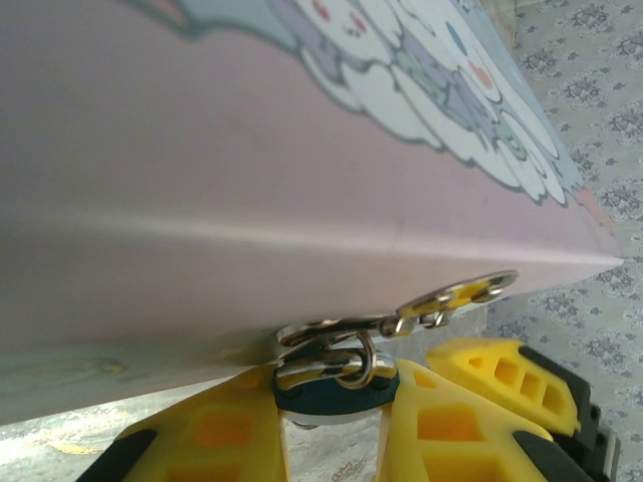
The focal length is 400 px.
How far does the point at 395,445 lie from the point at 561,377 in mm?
145

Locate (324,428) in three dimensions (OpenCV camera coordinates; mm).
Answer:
(-2, 127, 268)

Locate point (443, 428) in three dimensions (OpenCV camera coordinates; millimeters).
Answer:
(21, 34, 71)

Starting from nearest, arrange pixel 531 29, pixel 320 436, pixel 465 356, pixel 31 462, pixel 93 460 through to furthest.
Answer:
pixel 93 460 → pixel 31 462 → pixel 465 356 → pixel 320 436 → pixel 531 29

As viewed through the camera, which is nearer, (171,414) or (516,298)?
(171,414)

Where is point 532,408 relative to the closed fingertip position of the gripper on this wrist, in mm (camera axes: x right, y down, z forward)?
(84, 34, 69)

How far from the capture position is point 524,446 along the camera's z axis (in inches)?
2.30

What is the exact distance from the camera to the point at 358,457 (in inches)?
12.37

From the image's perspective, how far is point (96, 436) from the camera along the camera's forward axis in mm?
144

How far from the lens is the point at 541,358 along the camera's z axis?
174mm

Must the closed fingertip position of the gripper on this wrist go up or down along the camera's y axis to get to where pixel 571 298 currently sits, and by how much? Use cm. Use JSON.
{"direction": "down", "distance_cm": 5.5}

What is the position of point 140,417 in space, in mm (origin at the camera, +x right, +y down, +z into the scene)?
(-75, 71, 158)

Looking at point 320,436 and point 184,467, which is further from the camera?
point 320,436

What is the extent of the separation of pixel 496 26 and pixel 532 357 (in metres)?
0.515

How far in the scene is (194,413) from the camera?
70mm

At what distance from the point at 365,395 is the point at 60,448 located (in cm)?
12.2

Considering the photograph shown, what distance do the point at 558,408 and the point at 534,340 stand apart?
0.540 m

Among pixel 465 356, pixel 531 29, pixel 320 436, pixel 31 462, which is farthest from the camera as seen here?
pixel 531 29

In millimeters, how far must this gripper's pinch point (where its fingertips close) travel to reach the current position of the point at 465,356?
91

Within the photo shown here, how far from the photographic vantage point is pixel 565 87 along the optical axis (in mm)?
625

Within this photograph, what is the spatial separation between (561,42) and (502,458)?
0.760 metres

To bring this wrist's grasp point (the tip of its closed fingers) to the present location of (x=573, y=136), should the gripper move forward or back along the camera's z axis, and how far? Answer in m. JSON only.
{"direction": "forward", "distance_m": 0.524}

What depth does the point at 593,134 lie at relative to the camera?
0.602 metres

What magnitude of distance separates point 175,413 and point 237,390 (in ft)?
0.041

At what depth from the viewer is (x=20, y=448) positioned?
12.5 centimetres

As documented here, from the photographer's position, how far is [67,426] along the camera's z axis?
0.134 m

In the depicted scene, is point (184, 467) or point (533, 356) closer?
point (184, 467)
